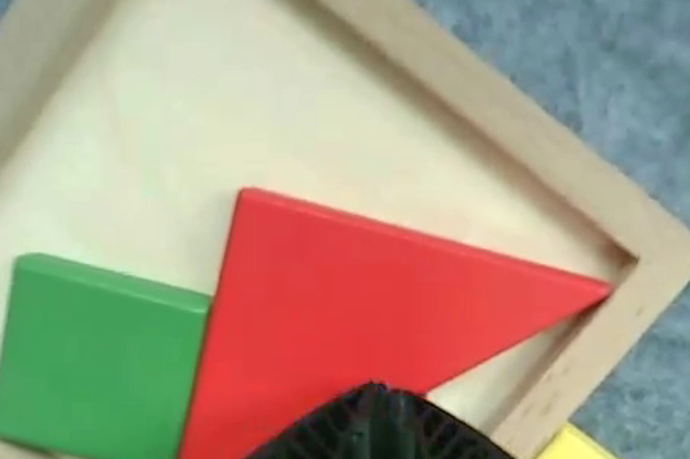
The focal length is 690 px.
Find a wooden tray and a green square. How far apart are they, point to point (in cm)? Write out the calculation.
Wooden tray: pixel (186, 54), depth ~ 12.6 cm
Green square: pixel (100, 349), depth ~ 12.6 cm
Offset across the image ~ 5.5 cm
Depth offset = 12.6 - 12.6 = 0.0 cm
Distance = sqrt(offset across the image**2 + depth offset**2) = sqrt(5.5**2 + 0.0**2) = 5.5 cm
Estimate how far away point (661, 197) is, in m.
0.130
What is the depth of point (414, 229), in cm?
13.0
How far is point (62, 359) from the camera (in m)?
0.126
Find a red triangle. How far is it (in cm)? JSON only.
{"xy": [335, 300], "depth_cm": 12.5}
